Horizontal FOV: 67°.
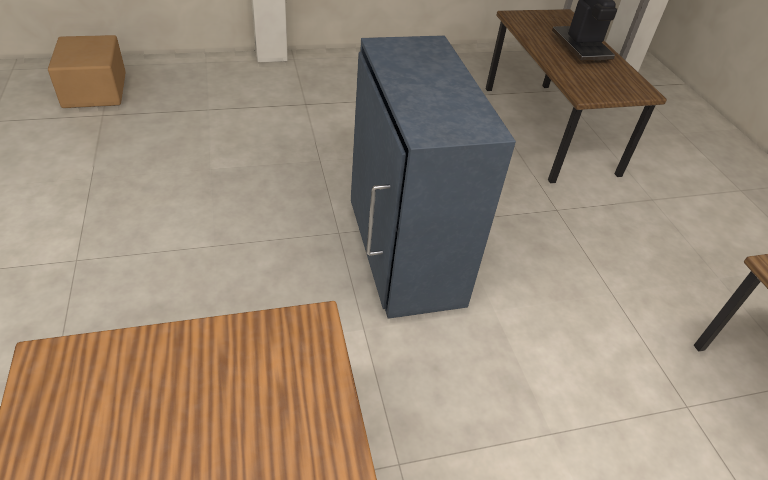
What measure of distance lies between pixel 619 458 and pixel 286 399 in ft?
5.848

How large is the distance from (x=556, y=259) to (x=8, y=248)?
135.19 inches

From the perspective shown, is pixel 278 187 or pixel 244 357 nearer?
pixel 244 357

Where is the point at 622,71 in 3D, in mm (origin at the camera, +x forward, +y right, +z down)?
(4259, 1760, -1244)

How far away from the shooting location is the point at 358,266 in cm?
362.7

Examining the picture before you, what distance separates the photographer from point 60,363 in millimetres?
2078

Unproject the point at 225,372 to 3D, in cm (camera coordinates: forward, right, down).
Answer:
(210.7, -57.9, 48.4)

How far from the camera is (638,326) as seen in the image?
346.3 centimetres

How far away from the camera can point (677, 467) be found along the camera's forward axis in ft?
9.315

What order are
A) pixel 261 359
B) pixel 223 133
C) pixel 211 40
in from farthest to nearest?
pixel 211 40, pixel 223 133, pixel 261 359

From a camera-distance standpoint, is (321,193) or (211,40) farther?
(211,40)

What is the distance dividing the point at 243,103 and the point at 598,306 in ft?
10.569

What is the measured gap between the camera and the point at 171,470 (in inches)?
72.39

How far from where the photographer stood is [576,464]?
110.55 inches

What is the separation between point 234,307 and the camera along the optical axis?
3.319 m

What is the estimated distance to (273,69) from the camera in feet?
17.387

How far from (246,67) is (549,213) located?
3.037 meters

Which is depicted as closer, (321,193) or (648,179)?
(321,193)

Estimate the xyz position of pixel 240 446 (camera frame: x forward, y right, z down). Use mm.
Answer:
(1913, -476, 685)

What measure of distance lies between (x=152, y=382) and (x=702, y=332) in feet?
10.118

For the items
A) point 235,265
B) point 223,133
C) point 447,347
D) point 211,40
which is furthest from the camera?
point 211,40

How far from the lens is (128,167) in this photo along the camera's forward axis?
4.135 metres

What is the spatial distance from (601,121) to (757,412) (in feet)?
9.260
